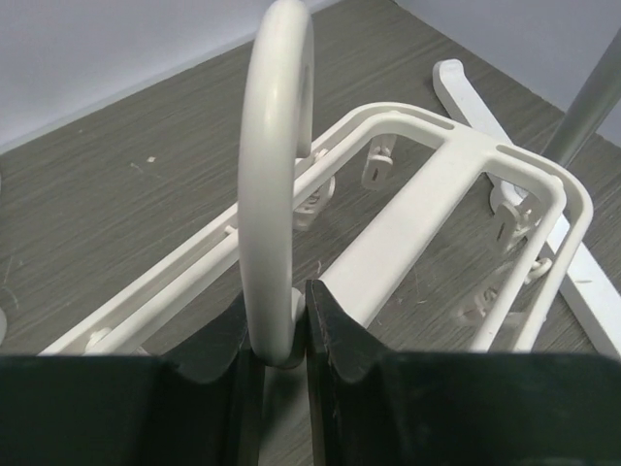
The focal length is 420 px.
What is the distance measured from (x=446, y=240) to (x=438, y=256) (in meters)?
0.020

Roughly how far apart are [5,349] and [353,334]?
13.63 inches

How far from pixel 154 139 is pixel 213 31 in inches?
6.99

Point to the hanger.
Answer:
[431,184]

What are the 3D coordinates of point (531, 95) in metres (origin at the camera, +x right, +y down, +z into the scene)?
(0.247, -0.154, 0.480)

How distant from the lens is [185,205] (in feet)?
1.295

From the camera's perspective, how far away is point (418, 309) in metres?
0.341

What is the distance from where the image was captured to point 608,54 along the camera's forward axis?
0.259m

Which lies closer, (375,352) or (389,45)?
(375,352)

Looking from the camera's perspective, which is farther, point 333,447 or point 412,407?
point 333,447

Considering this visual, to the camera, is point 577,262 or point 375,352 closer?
point 375,352

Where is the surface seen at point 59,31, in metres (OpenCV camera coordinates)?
(-0.254, -0.204, 0.413)

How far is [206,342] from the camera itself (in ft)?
0.286

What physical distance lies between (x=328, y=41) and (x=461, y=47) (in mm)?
164

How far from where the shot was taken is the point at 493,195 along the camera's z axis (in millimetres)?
391

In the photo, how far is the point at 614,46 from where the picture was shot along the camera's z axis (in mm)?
254

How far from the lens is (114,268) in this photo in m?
0.359

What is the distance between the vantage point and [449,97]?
0.452 m
